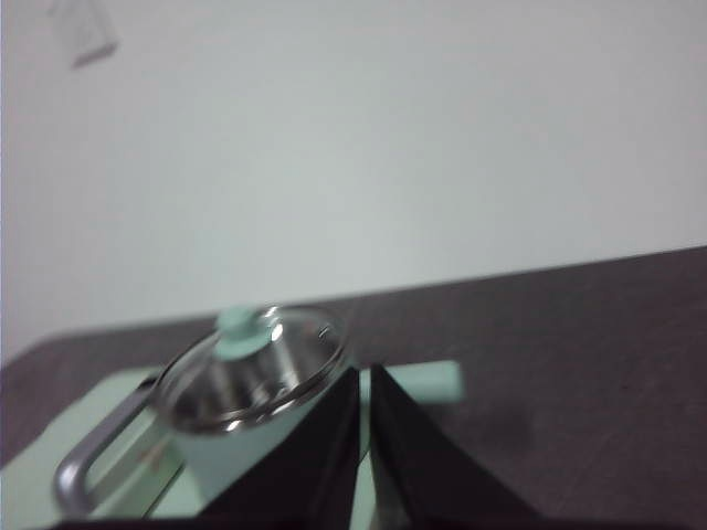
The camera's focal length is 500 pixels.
1. What's the straight-line gap from fingertip to the chrome handle, in cm?
The chrome handle is 33.9 centimeters away.
